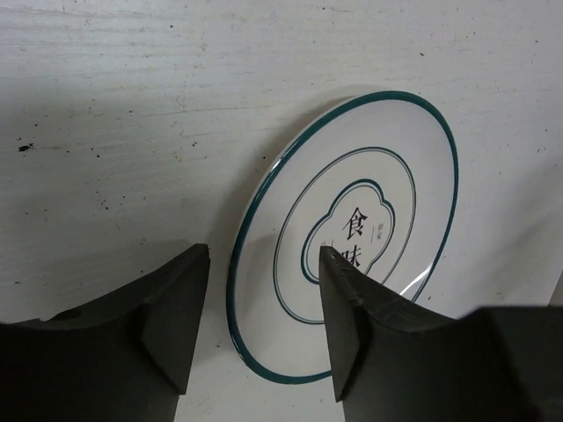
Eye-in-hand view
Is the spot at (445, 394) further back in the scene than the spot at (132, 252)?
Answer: Nope
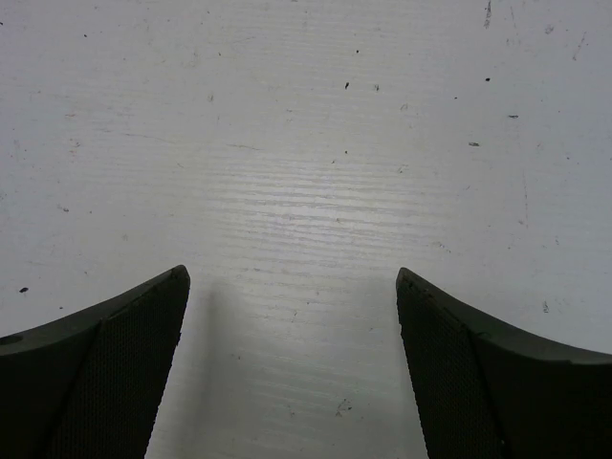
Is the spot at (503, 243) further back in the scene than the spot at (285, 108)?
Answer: Nope
